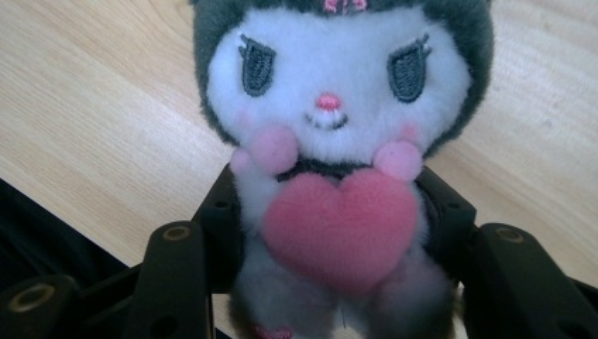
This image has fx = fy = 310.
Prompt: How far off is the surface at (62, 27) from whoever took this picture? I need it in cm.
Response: Roughly 16.2 cm

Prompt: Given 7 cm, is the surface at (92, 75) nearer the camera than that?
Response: No

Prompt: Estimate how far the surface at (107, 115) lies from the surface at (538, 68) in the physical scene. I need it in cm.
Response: Roughly 21.1 cm

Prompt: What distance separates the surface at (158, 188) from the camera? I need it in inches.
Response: Roughly 6.5 in

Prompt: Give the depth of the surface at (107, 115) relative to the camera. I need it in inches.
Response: Roughly 6.5 in

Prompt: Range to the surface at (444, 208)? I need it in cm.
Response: Roughly 7.4 cm

